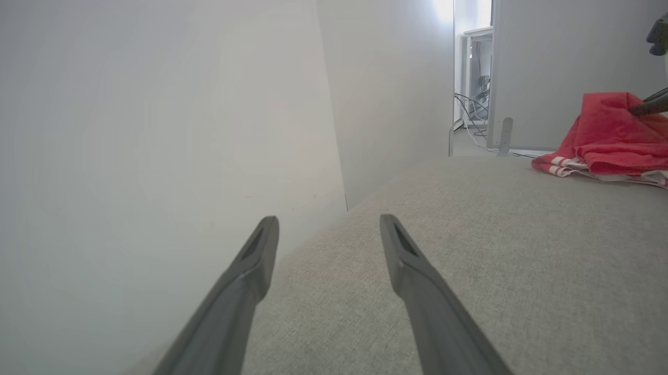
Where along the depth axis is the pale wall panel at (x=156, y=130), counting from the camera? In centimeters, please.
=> 33 cm
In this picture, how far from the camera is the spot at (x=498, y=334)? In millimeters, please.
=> 155 mm
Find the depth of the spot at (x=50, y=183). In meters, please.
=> 0.26 m
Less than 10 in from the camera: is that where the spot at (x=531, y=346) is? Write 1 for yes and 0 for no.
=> 1
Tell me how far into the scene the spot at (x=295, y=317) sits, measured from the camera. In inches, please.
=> 8 in
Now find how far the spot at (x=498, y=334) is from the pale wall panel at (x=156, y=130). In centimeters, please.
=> 41 cm
